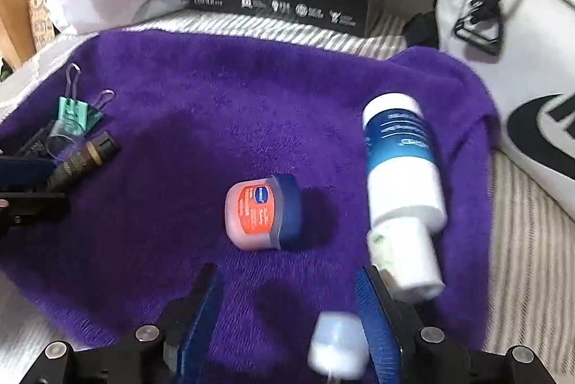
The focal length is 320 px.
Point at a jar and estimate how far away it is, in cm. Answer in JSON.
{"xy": [262, 212], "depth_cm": 14.2}
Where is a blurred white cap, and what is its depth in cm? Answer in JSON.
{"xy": [340, 344], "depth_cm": 10.5}
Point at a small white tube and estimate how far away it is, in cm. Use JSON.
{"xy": [405, 258], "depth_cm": 12.0}
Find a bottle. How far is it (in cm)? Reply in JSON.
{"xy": [402, 165], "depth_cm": 13.8}
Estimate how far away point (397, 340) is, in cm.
7.4
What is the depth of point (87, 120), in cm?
20.0
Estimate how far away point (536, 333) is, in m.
0.121
